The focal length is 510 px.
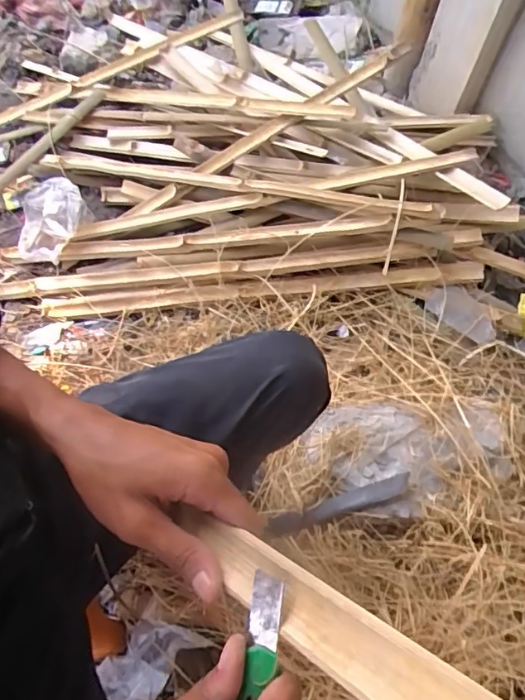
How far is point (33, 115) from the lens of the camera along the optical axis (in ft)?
3.754

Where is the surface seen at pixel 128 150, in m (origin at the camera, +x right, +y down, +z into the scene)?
(-0.294, -0.439, 1.111)

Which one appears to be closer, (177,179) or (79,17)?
(177,179)

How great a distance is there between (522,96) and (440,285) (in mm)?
478

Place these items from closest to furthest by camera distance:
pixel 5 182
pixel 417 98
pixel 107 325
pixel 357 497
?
pixel 357 497, pixel 107 325, pixel 5 182, pixel 417 98

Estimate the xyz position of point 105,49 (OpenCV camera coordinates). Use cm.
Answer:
(-38.3, -73.5, 123.6)

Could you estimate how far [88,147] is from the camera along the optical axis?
112.7cm

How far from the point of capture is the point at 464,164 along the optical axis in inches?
41.14

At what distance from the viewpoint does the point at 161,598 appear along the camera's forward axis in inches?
29.66

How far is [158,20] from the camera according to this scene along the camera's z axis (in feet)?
4.520

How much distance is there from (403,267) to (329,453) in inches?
16.94

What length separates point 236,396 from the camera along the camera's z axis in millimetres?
515

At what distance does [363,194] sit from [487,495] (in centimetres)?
61.1

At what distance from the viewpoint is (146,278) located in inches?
39.99

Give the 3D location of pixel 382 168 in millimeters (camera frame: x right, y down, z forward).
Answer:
(247, -375, 1043)

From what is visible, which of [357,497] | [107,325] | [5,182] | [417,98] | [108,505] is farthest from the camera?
[417,98]

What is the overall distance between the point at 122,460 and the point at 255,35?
1413 mm

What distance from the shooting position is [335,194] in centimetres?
102.1

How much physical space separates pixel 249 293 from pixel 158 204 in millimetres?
282

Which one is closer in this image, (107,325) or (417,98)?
(107,325)

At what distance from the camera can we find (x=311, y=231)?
1034 mm

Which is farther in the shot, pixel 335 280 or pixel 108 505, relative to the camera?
pixel 335 280

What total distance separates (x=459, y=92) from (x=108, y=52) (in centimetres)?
84.8
